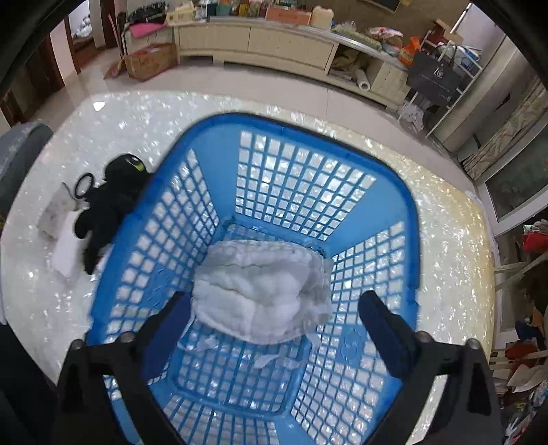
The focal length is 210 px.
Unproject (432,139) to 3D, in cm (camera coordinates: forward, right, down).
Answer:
(122.3, 129.0, -76.6)

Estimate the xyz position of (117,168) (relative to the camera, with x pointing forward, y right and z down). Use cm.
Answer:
(20.1, -19.9, -8.1)

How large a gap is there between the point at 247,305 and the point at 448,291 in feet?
1.118

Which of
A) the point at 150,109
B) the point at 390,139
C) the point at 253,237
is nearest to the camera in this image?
the point at 253,237

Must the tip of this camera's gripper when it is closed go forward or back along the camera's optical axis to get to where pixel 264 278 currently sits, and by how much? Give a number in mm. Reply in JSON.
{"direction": "forward", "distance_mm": 63}

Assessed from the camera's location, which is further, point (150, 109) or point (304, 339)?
point (150, 109)

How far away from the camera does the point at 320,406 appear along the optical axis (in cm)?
13.5

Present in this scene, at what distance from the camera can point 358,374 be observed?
12.2 cm

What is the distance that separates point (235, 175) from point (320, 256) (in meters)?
0.122

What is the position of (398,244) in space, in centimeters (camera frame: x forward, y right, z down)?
(14.3, 9.6, 0.9)

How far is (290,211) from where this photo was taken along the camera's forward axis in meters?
0.211

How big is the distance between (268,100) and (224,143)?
3.630 ft

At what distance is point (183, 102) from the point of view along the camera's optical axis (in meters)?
0.330

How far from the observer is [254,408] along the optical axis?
170 mm

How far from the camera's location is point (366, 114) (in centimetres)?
113.7

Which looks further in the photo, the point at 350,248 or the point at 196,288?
the point at 350,248

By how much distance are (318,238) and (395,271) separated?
0.113 meters

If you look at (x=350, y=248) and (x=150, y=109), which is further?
(x=150, y=109)

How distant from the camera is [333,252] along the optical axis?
0.238m

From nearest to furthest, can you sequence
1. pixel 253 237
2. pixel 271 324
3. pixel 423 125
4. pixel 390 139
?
pixel 271 324, pixel 253 237, pixel 390 139, pixel 423 125

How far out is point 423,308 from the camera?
0.806 ft

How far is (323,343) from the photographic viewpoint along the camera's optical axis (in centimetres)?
18.7

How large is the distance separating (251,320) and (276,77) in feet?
4.860

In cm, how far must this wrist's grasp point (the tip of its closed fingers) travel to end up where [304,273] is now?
7.7

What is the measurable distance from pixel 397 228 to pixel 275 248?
11.8 centimetres

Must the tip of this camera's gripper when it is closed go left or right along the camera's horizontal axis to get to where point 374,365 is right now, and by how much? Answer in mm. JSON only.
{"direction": "right", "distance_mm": 69}

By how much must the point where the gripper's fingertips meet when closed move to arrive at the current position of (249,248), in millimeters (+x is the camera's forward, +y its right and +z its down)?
(81, -26, -21)
